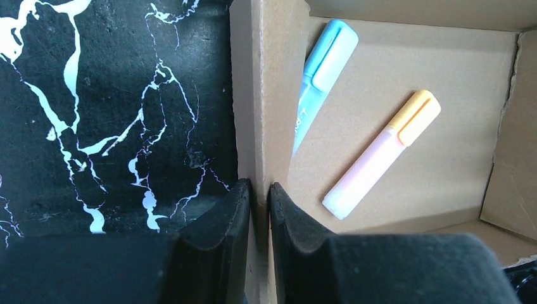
<question>After a horizontal flip of this frame, like a selfie preview, where would the pink highlighter @ column 418, row 113 appear: left or right?</question>
<answer>left</answer>
<question>A graduated filter darkens the photo progressively toward its top edge. Which of the pale blue highlighter @ column 332, row 50 or the pink highlighter @ column 418, row 113 gets darkened more?</question>
<answer>the pale blue highlighter</answer>
<question>Nudging the pink highlighter @ column 418, row 113 sideways with fingers on its left side in the camera's view: toward the gripper or away from the gripper?</question>
<answer>away from the gripper</answer>
<question>If this image were a map with north pointing down, which of the pink highlighter @ column 418, row 113 or the pale blue highlighter @ column 332, row 50 would lie further north?</question>
<answer>the pink highlighter</answer>
